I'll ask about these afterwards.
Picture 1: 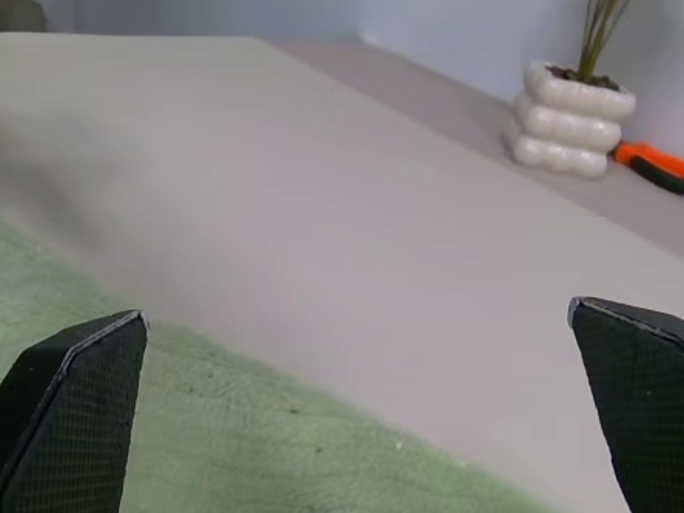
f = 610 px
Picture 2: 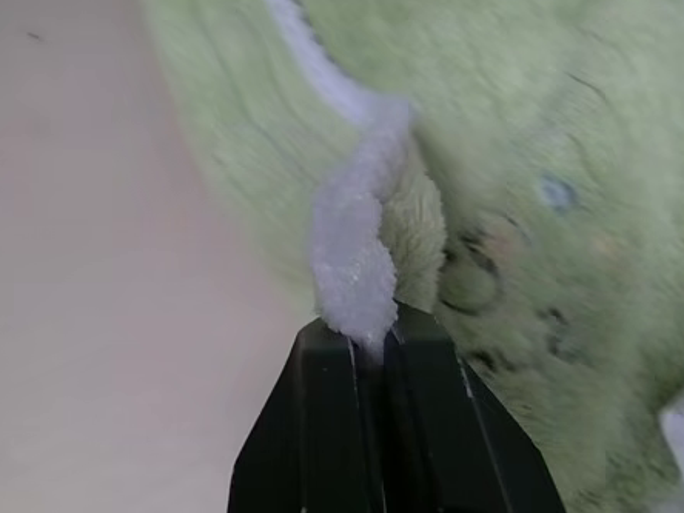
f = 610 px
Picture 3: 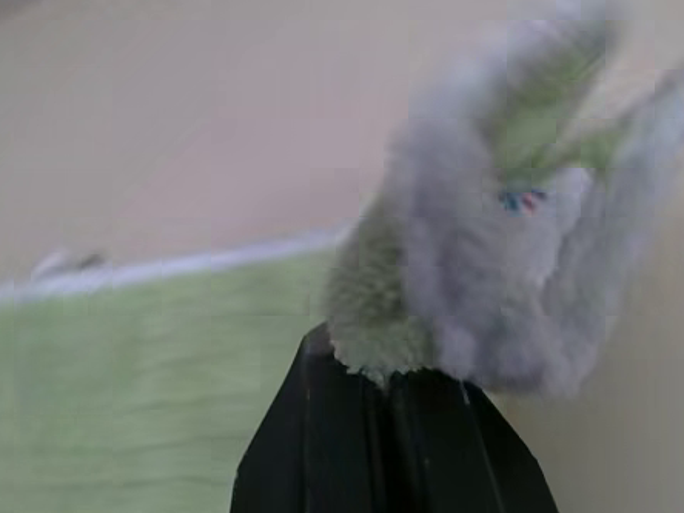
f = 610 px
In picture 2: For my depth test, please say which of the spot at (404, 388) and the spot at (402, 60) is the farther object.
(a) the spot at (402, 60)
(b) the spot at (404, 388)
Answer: a
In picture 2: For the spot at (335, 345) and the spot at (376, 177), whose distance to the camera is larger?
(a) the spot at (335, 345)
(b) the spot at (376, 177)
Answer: b
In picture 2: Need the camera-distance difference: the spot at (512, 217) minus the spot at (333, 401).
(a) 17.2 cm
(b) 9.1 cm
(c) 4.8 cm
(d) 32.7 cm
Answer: b
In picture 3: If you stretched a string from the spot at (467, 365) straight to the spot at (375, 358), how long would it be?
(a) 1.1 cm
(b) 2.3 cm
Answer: a
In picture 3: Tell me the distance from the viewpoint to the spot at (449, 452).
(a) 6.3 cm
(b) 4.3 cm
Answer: a
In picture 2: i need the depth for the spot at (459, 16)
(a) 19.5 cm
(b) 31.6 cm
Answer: a
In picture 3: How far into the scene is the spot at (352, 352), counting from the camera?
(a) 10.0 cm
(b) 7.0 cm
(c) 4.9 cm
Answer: b
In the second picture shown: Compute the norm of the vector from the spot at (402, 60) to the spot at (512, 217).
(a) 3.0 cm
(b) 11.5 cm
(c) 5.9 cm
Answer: c
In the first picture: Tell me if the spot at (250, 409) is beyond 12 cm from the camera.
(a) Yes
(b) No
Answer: a
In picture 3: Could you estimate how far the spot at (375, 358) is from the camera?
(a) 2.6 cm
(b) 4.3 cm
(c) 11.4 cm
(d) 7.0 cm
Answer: d
